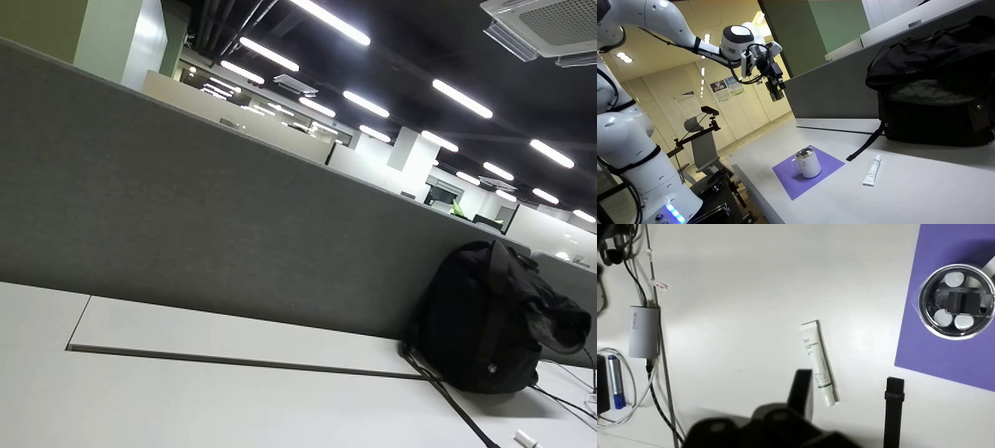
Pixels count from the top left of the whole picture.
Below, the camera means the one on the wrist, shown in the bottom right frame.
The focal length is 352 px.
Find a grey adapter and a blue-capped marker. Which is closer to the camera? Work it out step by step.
Grey adapter: at (643, 332), depth ≈ 70.2 cm
Blue-capped marker: at (617, 381), depth ≈ 79.5 cm
Comparison: 70.2 < 79.5
Closer: grey adapter
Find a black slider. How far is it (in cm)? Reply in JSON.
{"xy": [963, 303], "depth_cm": 39.4}
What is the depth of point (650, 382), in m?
0.763
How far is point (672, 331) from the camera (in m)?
0.710
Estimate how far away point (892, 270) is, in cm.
51.7
